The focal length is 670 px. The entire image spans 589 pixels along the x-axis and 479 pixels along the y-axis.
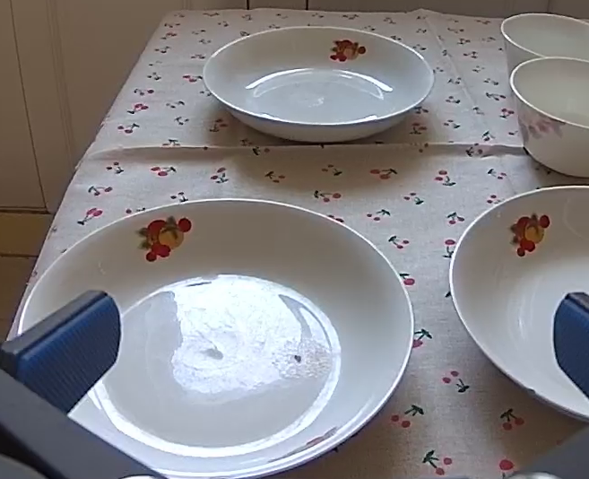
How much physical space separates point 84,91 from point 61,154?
0.131 m

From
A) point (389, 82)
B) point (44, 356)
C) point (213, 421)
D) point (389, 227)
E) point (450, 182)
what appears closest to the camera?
point (44, 356)

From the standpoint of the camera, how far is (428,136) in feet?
1.603

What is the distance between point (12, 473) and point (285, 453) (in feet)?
0.693

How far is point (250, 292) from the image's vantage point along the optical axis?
34.8cm

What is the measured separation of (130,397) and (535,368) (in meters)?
0.191

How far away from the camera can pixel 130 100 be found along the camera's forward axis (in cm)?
53.1

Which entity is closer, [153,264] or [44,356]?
[44,356]

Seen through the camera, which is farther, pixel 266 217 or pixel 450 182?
pixel 450 182

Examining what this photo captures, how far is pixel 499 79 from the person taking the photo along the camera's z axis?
0.566 metres

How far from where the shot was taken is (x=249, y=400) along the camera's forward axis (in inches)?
11.60

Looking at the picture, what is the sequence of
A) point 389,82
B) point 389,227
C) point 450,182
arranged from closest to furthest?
point 389,227 → point 450,182 → point 389,82

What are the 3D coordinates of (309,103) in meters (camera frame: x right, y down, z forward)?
(0.012, -0.107, 0.524)

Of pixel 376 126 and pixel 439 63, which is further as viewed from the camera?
pixel 439 63

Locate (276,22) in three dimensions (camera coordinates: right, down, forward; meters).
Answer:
(-0.020, -0.223, 0.667)

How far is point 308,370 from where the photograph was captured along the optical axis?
0.307 meters

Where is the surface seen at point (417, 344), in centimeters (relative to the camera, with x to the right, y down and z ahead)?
(5.9, 5.2, 32.2)

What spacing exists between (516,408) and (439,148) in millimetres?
226

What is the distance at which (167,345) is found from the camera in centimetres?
32.0

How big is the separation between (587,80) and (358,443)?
340 mm

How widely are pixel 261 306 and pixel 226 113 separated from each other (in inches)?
8.67

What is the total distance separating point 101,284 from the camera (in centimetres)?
33.9

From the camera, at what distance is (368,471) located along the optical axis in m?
0.266
